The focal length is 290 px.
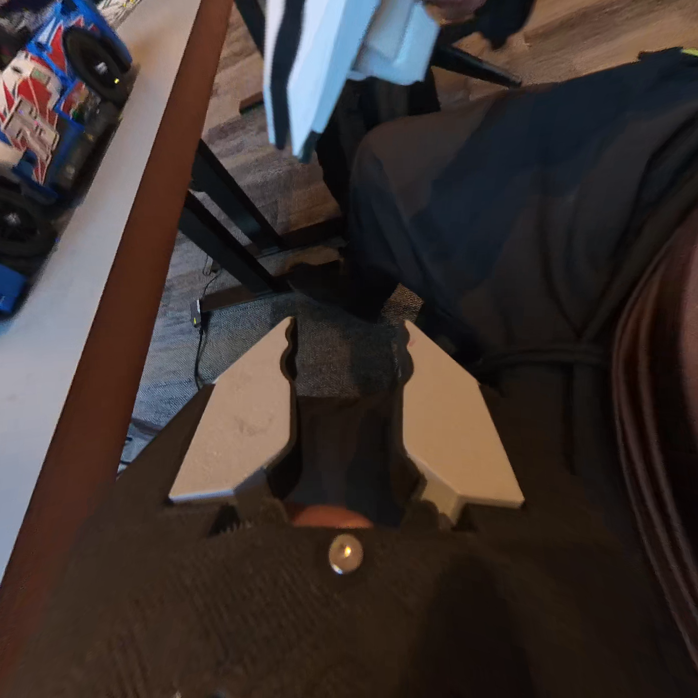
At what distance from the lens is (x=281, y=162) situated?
4.332ft

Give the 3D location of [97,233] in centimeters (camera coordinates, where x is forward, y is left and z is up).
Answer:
(18.5, 15.9, 7.3)

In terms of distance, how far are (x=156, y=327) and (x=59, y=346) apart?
1222mm

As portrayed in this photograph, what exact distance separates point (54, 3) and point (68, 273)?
0.810 ft

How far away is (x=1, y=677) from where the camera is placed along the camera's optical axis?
0.104 m

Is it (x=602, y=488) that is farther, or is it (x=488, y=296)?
(x=488, y=296)

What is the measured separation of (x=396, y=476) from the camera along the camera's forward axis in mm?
76

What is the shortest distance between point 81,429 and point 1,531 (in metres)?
0.044

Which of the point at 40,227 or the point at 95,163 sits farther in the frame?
the point at 95,163

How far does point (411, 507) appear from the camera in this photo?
0.060 m

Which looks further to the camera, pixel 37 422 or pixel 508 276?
pixel 508 276

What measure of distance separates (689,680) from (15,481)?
26.1 centimetres

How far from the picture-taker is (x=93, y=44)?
23.6 centimetres

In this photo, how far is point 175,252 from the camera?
134.2 centimetres

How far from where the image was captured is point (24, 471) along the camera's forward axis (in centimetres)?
12.7

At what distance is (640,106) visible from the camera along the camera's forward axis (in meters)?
0.176

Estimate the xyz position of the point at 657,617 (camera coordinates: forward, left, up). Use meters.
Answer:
(0.102, -0.108, -0.094)
